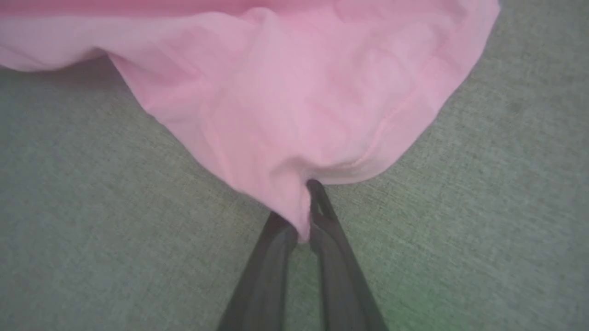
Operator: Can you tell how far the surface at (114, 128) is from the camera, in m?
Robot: Estimated at 0.119 m.
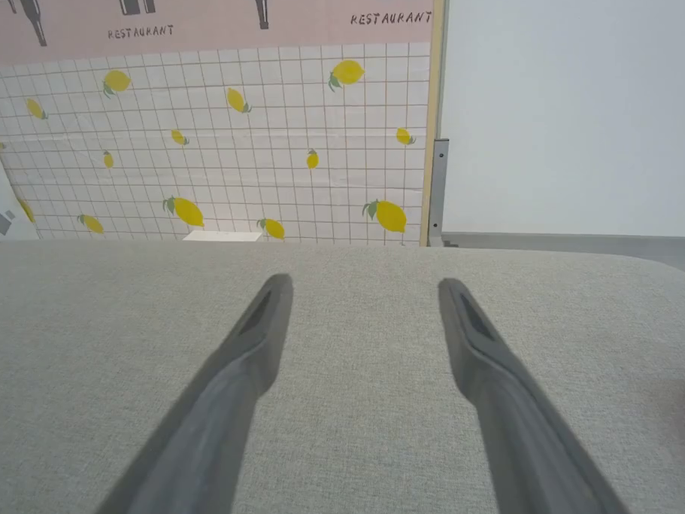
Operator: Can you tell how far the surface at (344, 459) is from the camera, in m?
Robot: Estimated at 0.237 m.
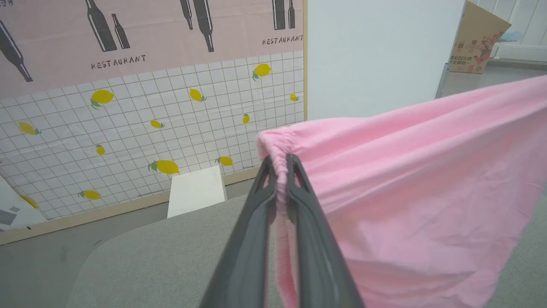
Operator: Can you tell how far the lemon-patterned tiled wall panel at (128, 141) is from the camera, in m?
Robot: Estimated at 0.834 m.
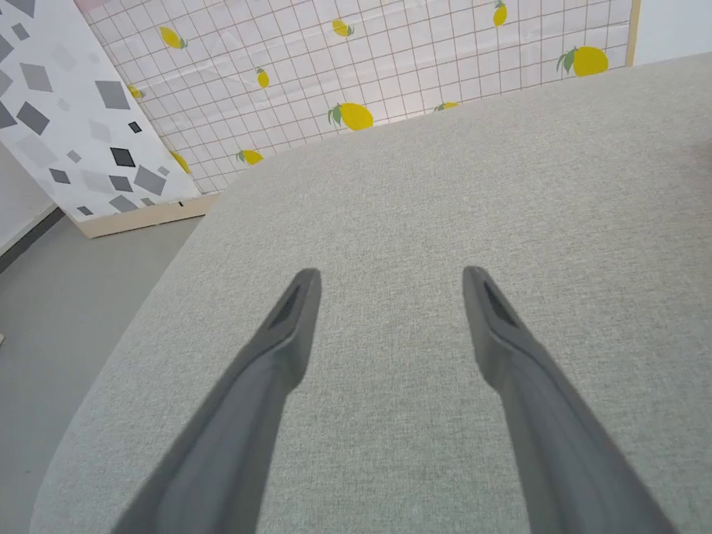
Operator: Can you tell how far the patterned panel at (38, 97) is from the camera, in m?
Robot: Estimated at 1.023 m.
